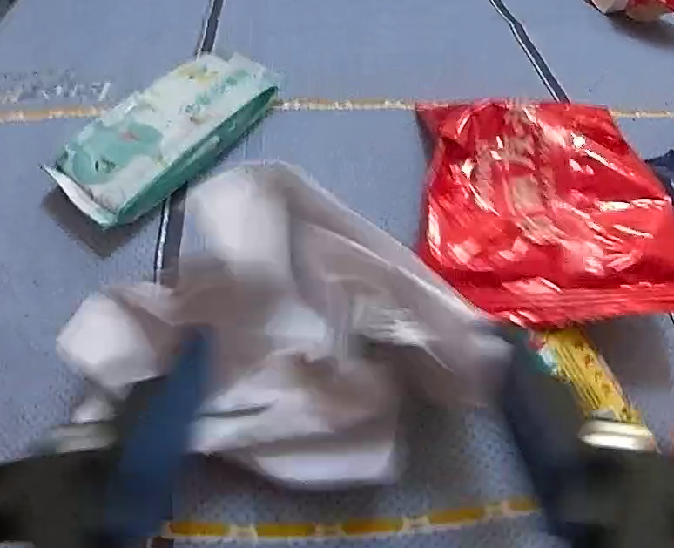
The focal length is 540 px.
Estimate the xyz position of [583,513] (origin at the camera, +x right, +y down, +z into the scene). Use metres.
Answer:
(0.035, 0.036, 0.067)

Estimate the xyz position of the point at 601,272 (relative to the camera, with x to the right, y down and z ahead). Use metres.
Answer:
(0.076, 0.001, 0.142)

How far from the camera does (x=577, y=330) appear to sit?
143 mm

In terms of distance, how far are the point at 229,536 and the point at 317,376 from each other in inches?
1.89

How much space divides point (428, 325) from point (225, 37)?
19.5 centimetres

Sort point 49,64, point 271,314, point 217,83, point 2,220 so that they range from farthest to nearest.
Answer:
point 49,64 > point 217,83 > point 2,220 > point 271,314

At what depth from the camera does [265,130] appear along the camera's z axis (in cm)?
20.0

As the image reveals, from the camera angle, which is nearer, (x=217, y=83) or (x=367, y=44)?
(x=217, y=83)

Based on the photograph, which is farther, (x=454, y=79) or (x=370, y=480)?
(x=454, y=79)

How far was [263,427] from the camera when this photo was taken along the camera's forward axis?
0.372 feet

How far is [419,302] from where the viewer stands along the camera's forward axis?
11.4cm

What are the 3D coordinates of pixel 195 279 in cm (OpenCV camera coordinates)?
(-3.1, 0.2, 11.3)

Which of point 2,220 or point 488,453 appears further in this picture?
point 2,220

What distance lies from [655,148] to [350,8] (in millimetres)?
174

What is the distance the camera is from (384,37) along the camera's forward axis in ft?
0.809

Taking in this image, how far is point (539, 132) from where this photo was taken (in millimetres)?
172

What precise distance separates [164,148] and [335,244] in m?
0.088

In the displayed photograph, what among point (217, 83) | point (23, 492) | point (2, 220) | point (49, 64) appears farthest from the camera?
point (49, 64)

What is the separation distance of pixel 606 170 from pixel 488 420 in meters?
0.092

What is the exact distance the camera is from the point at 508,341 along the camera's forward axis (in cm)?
10.5

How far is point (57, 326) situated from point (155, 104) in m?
0.089

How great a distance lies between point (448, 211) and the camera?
0.160 metres

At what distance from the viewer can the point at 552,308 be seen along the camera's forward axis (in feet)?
0.466
